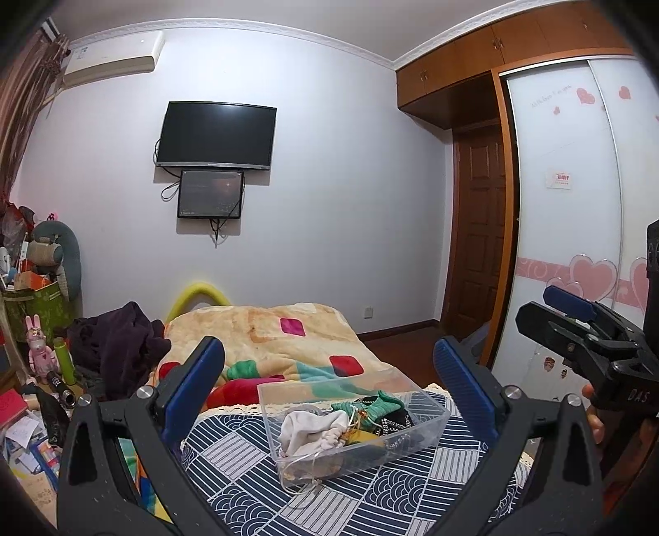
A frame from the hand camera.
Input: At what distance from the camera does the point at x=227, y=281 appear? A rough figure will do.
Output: ~1.5 meters
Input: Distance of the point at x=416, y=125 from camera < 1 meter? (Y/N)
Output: N
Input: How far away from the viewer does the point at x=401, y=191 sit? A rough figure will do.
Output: ~2.0 meters
